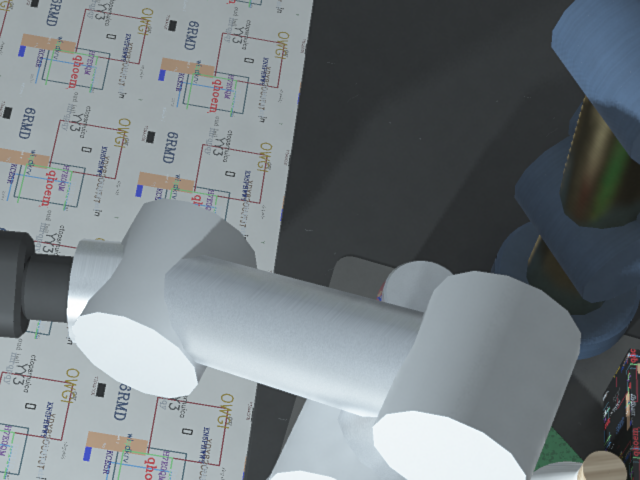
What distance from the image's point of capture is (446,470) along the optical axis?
1236mm

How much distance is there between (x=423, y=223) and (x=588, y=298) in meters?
0.21

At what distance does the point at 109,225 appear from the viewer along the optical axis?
2518 millimetres

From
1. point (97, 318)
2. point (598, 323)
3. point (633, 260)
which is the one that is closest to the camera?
point (97, 318)

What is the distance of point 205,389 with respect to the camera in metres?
2.41

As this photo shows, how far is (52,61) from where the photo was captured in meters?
2.65

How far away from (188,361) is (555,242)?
1.091ft

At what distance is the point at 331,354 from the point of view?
129.7 cm

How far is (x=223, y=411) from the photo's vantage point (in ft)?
7.86

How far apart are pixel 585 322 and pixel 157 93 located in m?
1.13

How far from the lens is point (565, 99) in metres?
1.82

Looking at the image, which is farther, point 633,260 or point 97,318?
point 633,260

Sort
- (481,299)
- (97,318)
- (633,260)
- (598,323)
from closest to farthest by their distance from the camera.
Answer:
1. (481,299)
2. (97,318)
3. (633,260)
4. (598,323)

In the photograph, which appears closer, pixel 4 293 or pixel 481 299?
pixel 481 299

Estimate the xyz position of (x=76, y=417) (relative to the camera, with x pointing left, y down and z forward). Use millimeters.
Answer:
(304, 222, 2363)

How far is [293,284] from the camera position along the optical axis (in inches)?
53.83

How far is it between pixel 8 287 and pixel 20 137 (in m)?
1.13

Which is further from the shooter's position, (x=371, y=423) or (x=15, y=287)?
(x=15, y=287)

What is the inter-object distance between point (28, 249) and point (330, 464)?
0.32m

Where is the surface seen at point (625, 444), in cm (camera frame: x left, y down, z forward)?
(-25.0, 16.8, 155.1)

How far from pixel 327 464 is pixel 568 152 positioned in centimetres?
38.3

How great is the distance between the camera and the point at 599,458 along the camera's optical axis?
1.26 m

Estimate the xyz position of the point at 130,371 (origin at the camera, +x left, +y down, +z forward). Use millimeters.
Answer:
(148, 103, 1478)
